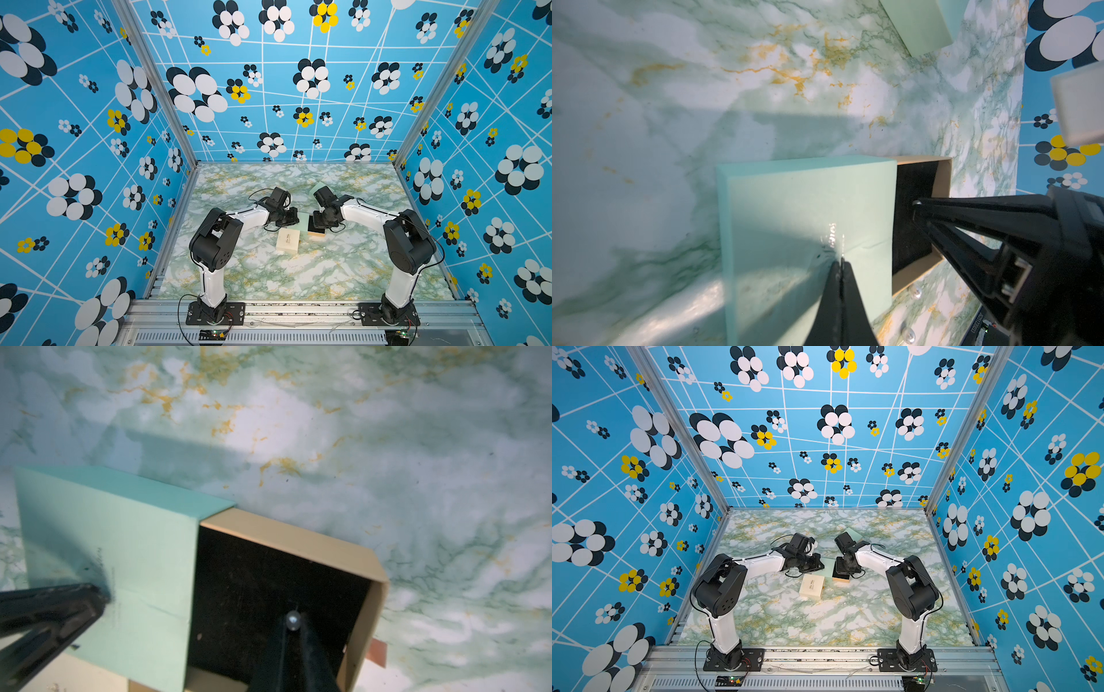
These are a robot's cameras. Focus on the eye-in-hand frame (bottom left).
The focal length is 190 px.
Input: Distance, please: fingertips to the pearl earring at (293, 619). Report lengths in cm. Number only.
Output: 1.0
